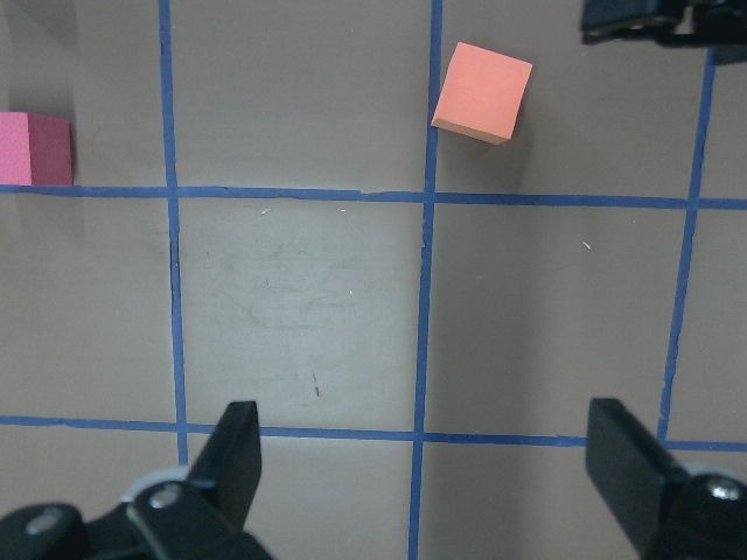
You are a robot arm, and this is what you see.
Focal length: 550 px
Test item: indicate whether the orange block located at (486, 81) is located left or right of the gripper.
Right

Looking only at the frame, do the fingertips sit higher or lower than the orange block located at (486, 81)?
Lower

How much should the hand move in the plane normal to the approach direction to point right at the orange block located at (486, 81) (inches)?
Right by 2.4 in, then up by 5.3 in

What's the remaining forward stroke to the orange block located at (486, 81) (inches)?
Roughly 11.9 in

